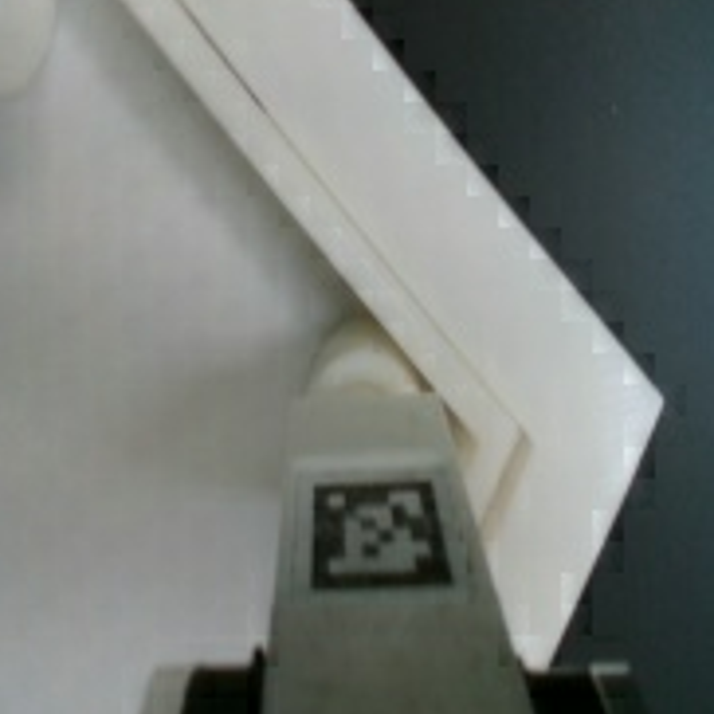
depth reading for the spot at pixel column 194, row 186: 16.3 cm
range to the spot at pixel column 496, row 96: 15.9 cm
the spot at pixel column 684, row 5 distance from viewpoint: 15.5 cm
